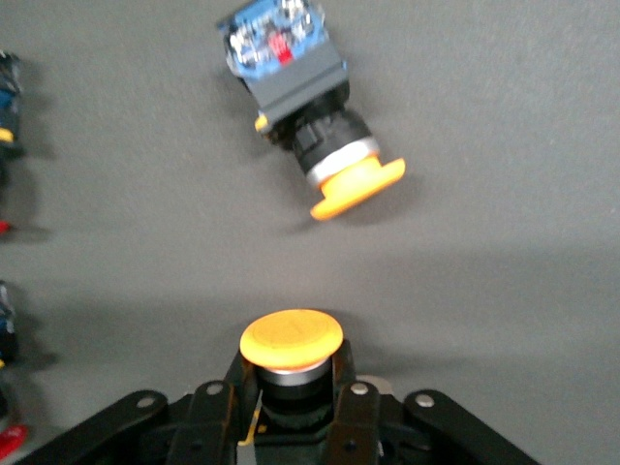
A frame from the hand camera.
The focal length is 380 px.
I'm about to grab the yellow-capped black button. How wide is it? approximately 4.0 cm
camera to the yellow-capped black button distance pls approximately 14.2 cm
